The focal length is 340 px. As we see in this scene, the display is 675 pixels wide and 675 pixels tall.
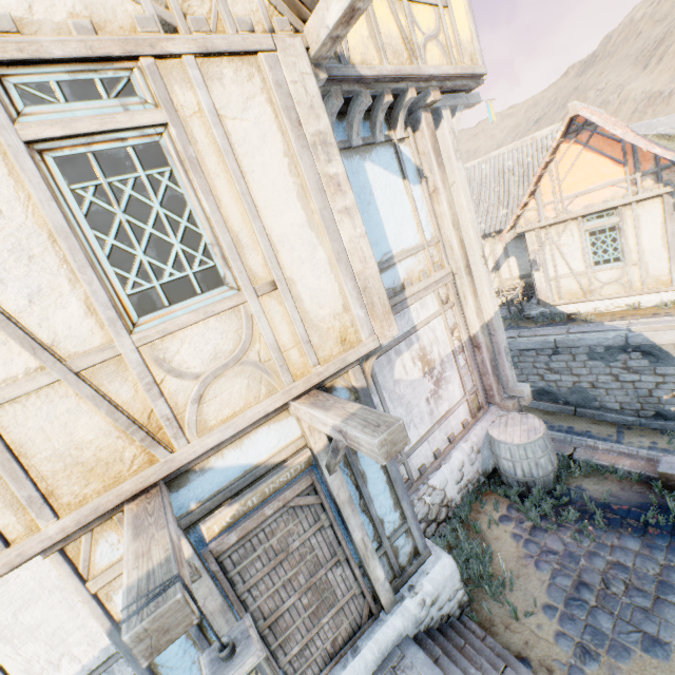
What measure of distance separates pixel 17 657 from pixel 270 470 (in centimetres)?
340

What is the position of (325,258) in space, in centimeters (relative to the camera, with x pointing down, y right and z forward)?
(-77, -12, 333)

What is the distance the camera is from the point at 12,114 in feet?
6.94

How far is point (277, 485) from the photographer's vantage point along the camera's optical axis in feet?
10.7

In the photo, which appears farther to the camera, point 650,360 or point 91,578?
point 650,360

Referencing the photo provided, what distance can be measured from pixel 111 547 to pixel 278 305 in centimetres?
234

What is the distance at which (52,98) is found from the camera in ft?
7.26

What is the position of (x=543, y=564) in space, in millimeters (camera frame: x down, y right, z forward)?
(3249, 2947, 4824)

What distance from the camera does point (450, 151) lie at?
20.0 feet

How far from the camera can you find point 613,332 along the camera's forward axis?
9.82m

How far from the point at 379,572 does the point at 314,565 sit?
0.86 metres

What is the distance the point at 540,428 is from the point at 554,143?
838 cm

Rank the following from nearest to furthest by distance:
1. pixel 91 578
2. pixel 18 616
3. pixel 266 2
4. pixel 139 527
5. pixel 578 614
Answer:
pixel 139 527
pixel 91 578
pixel 266 2
pixel 18 616
pixel 578 614

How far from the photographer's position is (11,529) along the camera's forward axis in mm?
2176

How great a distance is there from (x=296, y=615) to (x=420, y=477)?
9.76ft

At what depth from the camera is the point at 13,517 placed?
7.15ft

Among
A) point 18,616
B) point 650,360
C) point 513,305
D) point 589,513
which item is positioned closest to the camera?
point 18,616

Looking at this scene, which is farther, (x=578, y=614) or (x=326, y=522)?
(x=578, y=614)

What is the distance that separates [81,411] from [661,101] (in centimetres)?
9527

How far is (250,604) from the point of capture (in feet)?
10.5

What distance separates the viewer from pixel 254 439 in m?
3.21

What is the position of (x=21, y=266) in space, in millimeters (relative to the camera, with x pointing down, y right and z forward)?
(-456, -2024, 2162)
